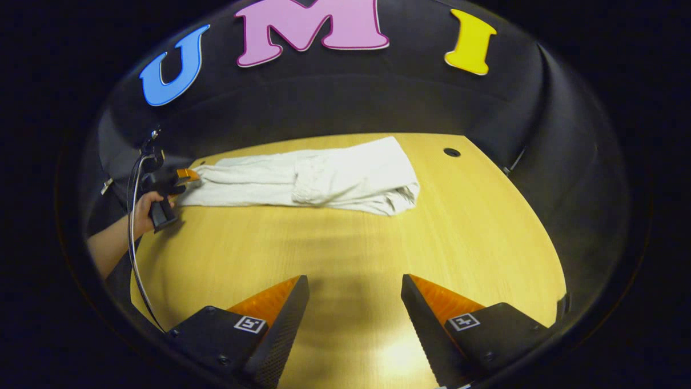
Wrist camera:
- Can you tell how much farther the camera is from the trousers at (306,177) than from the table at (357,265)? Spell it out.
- ten centimetres
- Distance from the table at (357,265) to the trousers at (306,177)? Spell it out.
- twenty-two centimetres
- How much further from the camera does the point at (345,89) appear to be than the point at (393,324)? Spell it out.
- twenty-three centimetres
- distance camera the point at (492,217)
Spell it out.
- twenty-nine centimetres
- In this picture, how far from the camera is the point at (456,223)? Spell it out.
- thirty centimetres
